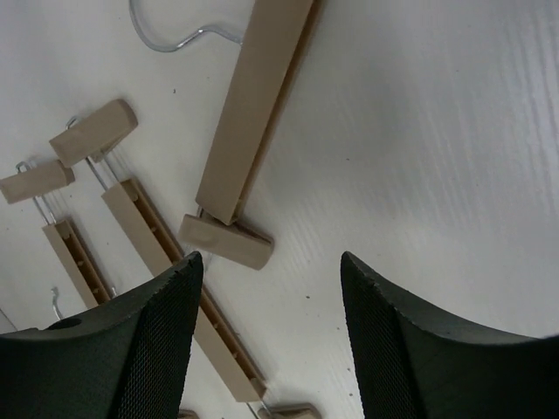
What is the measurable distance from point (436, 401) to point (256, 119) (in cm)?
14.3

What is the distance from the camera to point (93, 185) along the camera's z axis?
258mm

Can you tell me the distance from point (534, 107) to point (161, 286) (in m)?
0.16

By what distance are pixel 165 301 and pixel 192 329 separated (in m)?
0.04

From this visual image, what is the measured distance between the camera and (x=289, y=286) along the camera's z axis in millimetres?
219

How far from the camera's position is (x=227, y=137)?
7.23 inches

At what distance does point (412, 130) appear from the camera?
0.16 meters

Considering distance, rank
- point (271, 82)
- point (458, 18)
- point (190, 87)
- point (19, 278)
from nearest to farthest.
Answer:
point (458, 18), point (271, 82), point (190, 87), point (19, 278)

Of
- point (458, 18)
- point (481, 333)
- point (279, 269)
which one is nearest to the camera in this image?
point (481, 333)

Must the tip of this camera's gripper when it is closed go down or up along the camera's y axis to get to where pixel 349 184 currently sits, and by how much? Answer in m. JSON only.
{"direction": "up", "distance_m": 0.035}

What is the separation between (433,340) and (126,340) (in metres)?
0.06

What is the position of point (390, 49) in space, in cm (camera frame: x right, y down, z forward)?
(4.9, -7.1, 14.8)

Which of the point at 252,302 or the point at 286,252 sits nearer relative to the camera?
the point at 286,252

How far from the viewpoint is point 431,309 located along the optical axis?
0.09 m

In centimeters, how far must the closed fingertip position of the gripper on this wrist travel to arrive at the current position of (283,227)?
5.7

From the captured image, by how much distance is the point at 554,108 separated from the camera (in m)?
0.13

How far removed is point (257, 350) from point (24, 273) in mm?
270

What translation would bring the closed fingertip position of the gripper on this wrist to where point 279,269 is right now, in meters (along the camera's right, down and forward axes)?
(0.004, 0.016, 0.068)

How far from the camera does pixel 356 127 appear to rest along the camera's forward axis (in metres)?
0.17

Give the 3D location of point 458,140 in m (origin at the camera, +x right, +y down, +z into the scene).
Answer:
(0.080, -0.032, 0.151)

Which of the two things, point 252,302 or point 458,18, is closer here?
point 458,18

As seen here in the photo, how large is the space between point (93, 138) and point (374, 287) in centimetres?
20.0

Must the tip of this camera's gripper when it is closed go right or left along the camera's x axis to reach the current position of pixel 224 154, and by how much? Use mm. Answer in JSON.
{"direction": "left", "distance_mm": 26}

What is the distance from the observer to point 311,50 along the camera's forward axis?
0.16 metres

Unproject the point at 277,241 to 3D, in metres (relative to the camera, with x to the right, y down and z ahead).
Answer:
(-0.001, 0.018, 0.210)

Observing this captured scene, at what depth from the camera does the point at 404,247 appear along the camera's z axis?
0.18 m

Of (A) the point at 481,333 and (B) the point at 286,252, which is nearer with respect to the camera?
(A) the point at 481,333
